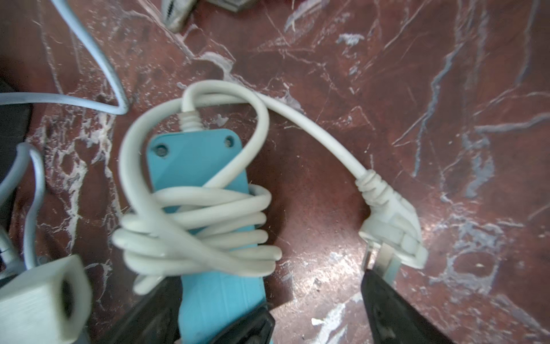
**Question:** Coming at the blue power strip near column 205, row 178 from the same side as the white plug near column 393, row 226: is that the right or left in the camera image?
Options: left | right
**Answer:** right

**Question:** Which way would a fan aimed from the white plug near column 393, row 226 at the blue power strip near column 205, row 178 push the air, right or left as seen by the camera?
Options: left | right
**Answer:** left

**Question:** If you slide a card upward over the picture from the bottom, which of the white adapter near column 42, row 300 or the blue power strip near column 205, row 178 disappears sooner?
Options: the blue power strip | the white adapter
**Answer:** the white adapter

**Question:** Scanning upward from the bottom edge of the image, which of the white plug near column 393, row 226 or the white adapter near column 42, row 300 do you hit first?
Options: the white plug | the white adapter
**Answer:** the white adapter

